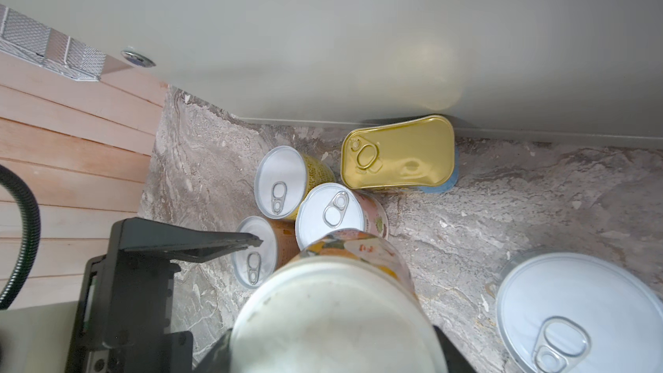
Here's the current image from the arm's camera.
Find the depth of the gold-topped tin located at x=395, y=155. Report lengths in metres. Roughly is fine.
0.23 metres
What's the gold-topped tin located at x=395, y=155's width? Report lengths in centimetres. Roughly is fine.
5 centimetres
